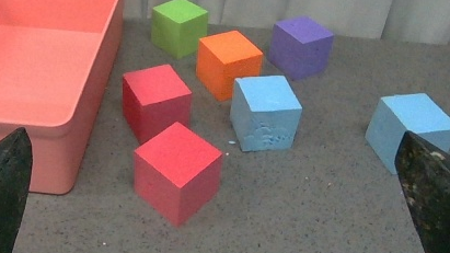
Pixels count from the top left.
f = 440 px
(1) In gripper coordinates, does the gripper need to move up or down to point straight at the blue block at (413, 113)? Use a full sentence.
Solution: For pointing at the blue block at (413, 113), the required vertical shift in the tool frame is down.
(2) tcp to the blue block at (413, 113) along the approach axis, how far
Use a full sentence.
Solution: Ignoring sideways offset, the blue block at (413, 113) is ahead of the fingertips along the gripper's pointing direction by 29.9 centimeters.
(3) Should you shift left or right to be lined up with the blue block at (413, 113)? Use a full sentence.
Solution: Horizontally, the blue block at (413, 113) is offset from the gripper to the right.
